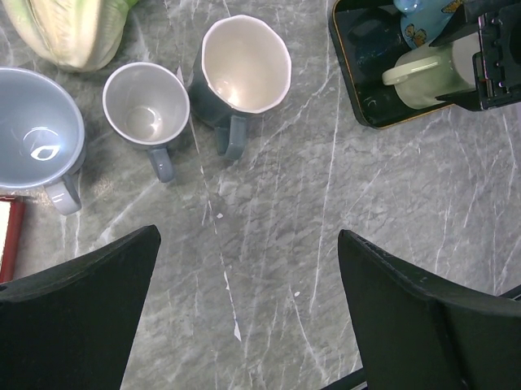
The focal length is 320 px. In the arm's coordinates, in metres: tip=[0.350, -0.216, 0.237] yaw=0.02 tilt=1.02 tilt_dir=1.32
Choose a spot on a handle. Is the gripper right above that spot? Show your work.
Handle: pixel (62, 192)
Going straight down, the gripper lands at: (175, 227)
Offset right in the picture ~ -0.097 m
Offset up in the picture ~ 0.027 m
Picture right, in the arm's axes = (cos(yaw), sin(yaw)) = (cos(0.02), sin(0.02)) = (1.000, 0.020)
Picture up, in the arm's axes = (-sin(yaw), cos(yaw)) = (-0.020, 1.000)
Move = offset right * picture right + offset up * picture up = -0.097 * (1.000, 0.020) + 0.027 * (-0.020, 1.000) = (-0.098, 0.025) m
Goal = tip + move = (0.350, -0.216) + (-0.098, 0.025) = (0.252, -0.191) m
Length of the move = sqrt((-0.098)**2 + 0.025**2) = 0.101 m
Lined up (within 0.02 m)? 0.101 >= 0.02, so no
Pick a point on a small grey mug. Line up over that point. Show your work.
Small grey mug: pixel (239, 79)
Going straight down, the gripper lands at: (175, 227)
Offset right in the picture ~ 0.057 m
Offset up in the picture ~ 0.163 m
Picture right, in the arm's axes = (cos(yaw), sin(yaw)) = (cos(0.02), sin(0.02)) = (1.000, 0.020)
Picture up, in the arm's axes = (-sin(yaw), cos(yaw)) = (-0.020, 1.000)
Move = offset right * picture right + offset up * picture up = 0.057 * (1.000, 0.020) + 0.163 * (-0.020, 1.000) = (0.054, 0.164) m
Goal = tip + move = (0.350, -0.216) + (0.054, 0.164) = (0.404, -0.052) m
Length of the move = sqrt(0.054**2 + 0.164**2) = 0.173 m
Lined up to begin with (within 0.02 m)? 0.173 >= 0.02, so no
